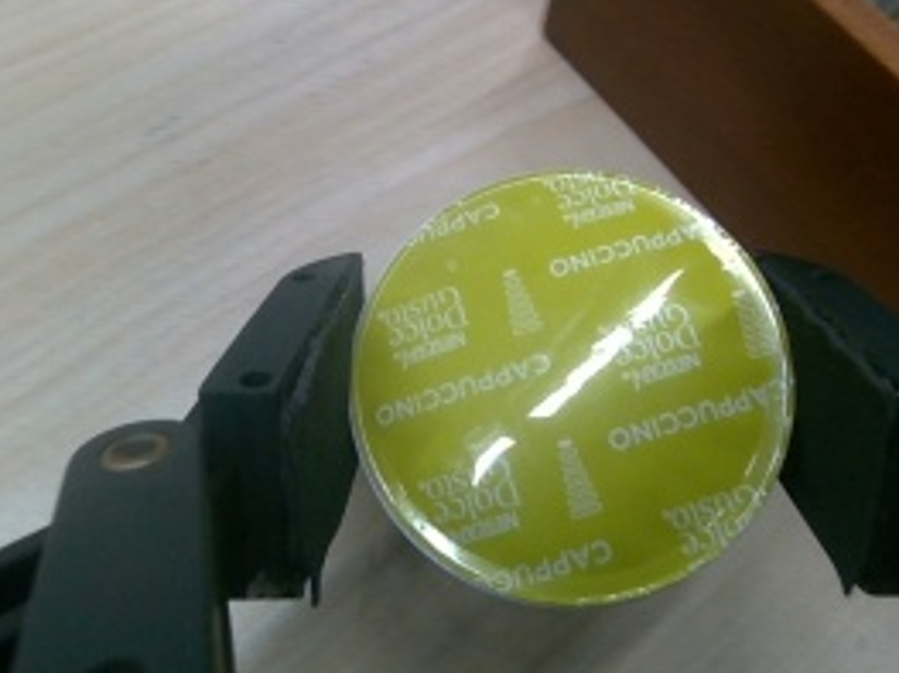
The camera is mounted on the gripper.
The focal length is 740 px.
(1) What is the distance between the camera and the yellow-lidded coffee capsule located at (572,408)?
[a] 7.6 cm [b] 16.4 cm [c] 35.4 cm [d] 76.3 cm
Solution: a
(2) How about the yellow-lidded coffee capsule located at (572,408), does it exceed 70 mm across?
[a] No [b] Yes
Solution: a
